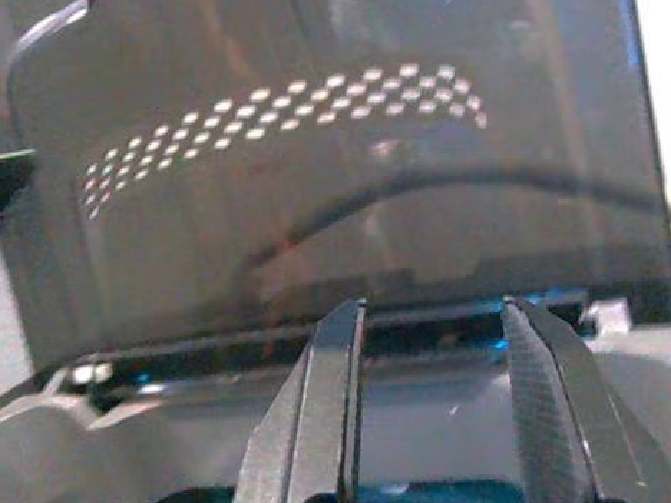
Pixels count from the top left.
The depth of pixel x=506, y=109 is 27.5 cm.
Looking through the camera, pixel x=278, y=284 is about 35.7 cm away.
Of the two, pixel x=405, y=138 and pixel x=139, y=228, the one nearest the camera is pixel x=405, y=138.
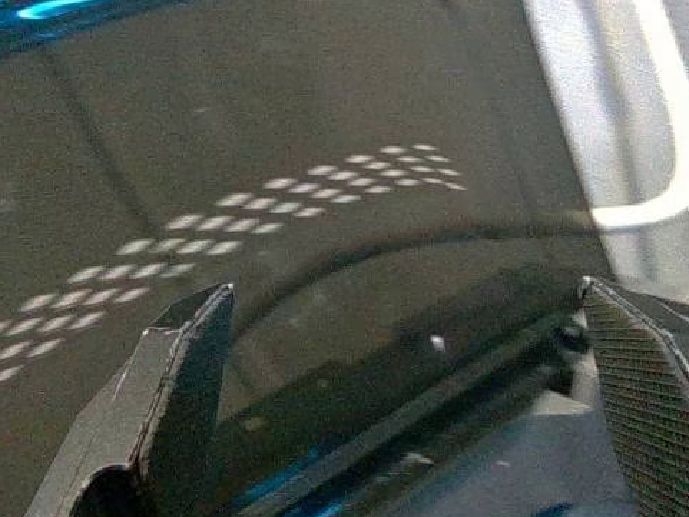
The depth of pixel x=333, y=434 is 30.3 cm.
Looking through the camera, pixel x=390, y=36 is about 29.0 cm away.
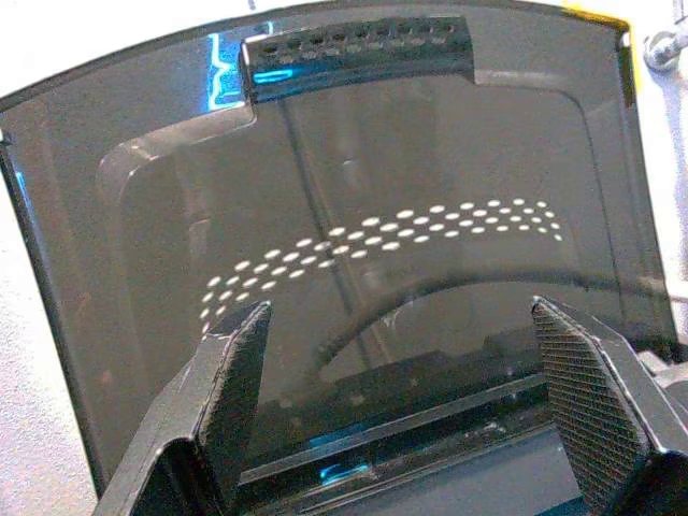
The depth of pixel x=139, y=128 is 27.0 cm.
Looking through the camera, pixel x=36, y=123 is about 26.3 cm away.
